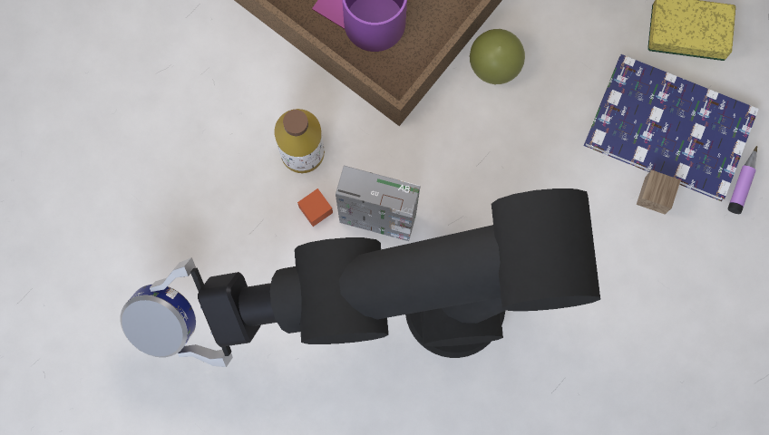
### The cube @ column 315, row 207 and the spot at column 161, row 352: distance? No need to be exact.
0.3 meters

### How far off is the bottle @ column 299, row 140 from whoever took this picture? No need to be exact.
1.6 meters

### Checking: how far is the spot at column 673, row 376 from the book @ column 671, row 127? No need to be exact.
0.3 meters

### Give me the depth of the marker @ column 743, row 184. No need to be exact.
1.7 meters

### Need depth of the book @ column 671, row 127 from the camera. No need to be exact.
1.7 meters

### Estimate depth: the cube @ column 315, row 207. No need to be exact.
1.7 meters

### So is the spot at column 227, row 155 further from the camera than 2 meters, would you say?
no

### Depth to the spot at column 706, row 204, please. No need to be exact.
1.7 meters

